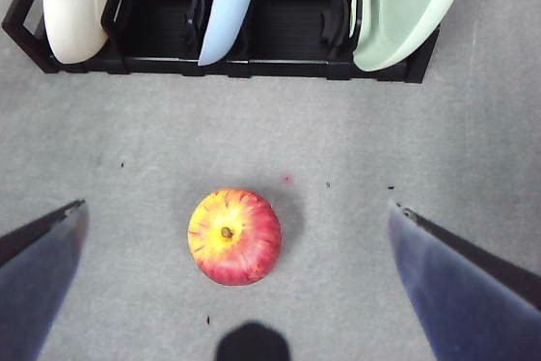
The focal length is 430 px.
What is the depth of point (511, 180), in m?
0.36
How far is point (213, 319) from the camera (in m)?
0.35
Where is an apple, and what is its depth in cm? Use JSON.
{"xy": [234, 228], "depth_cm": 31.6}
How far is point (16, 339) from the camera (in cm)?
9.3
